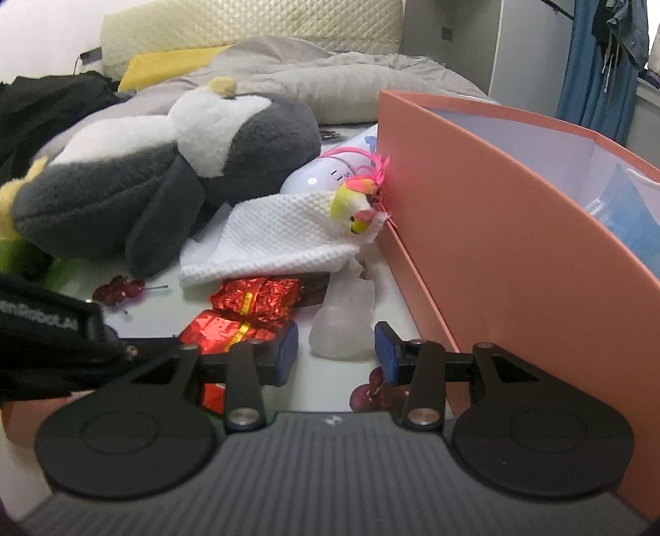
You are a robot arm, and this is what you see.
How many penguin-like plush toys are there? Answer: Just one.
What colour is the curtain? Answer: The curtain is blue.
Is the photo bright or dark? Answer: The photo is fairly bright, with a slightly hazy look.
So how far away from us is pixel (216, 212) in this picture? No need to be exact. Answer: About 25cm
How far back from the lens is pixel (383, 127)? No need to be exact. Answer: About 22cm
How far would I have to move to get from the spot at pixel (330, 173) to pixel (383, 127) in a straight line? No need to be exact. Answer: About 6cm
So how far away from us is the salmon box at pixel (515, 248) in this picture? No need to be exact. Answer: About 9cm
